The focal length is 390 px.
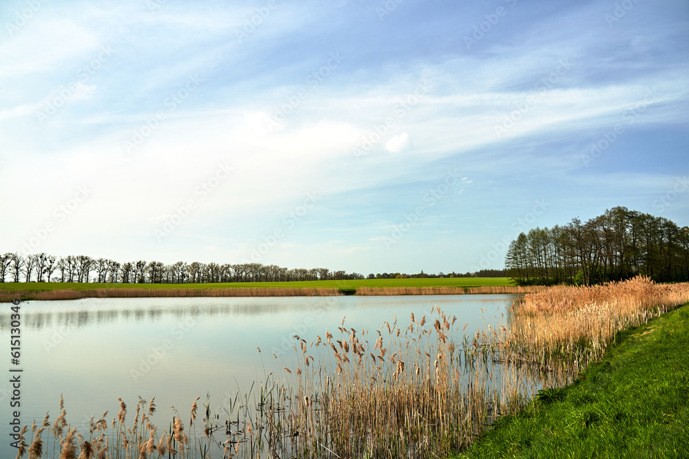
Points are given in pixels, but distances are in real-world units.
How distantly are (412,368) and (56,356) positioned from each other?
14.0m

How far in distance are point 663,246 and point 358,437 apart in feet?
180

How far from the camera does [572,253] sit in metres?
49.6

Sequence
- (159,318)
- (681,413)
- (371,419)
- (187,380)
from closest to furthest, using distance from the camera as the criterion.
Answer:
(681,413), (371,419), (187,380), (159,318)

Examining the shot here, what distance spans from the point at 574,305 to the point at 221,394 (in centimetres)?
1610

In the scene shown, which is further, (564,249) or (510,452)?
(564,249)

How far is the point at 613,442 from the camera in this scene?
14.8 ft

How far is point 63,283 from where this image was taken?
71938mm

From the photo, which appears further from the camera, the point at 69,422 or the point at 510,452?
the point at 69,422

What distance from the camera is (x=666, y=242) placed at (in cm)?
4650

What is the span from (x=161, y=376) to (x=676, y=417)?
40.6 ft

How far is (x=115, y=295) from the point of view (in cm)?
5456

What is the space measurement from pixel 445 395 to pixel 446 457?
1.70 meters

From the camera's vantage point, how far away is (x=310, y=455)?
6.43 metres

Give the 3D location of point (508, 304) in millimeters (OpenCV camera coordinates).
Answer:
(13360, 6106, 31828)

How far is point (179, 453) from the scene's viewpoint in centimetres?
618

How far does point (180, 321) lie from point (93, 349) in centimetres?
989

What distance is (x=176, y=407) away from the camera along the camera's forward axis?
904cm

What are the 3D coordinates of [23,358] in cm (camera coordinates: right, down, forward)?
(-1216, 490, 1481)

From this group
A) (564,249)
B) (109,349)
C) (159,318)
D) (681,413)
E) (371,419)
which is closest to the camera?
(681,413)

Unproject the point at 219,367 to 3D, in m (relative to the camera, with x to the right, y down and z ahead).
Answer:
(-4.18, 4.60, 13.08)

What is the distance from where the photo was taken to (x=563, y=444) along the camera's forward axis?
4.79m
